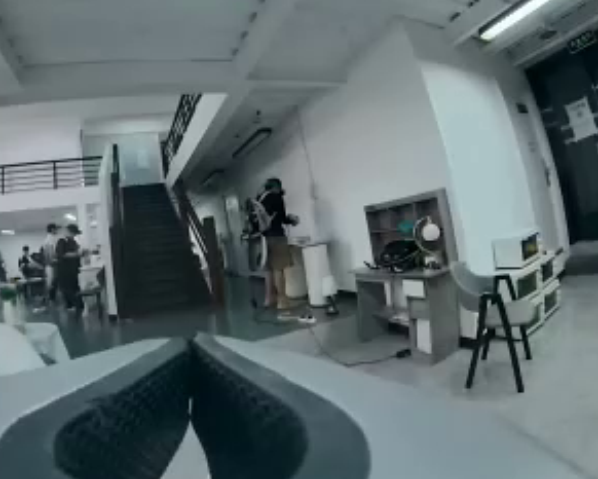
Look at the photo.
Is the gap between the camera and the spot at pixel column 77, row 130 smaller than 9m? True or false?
True
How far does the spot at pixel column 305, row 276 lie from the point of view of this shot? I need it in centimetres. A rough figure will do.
452cm
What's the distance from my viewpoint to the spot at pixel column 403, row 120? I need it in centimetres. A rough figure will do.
306cm
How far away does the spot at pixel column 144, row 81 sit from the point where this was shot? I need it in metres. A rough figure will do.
2.41m
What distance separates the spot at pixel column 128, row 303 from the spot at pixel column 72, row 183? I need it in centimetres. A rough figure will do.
266cm
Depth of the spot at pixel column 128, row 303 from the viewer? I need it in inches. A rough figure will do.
180in
